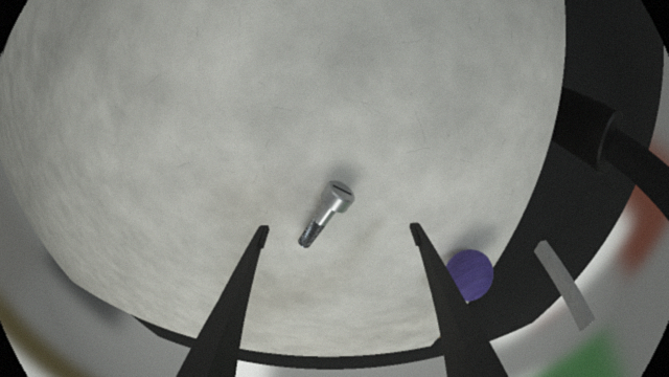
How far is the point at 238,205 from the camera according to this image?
0.181 meters

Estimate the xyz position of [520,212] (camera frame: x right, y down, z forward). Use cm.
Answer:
(20.7, 2.6, 18.8)

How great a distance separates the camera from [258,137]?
0.487ft

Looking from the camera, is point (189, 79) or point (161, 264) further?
point (161, 264)

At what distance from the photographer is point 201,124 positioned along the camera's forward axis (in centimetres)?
14.1

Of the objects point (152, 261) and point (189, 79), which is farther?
point (152, 261)

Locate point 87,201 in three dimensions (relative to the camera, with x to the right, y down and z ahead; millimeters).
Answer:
(-366, 19, 184)

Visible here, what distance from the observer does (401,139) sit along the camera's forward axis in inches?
5.88

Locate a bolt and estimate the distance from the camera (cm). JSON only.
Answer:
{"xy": [332, 199], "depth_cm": 15.0}

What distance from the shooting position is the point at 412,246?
20.8 cm

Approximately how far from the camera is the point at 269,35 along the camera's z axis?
111mm

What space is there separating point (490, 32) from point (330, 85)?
12.3cm

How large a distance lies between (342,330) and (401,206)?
0.269m

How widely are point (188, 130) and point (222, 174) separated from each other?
4.5cm

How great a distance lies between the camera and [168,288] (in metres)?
0.280

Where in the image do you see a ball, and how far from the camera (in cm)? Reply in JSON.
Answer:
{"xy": [471, 273], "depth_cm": 17.5}

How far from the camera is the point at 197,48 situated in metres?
0.110

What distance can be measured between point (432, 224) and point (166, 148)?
246mm

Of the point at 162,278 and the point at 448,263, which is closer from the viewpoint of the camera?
the point at 448,263
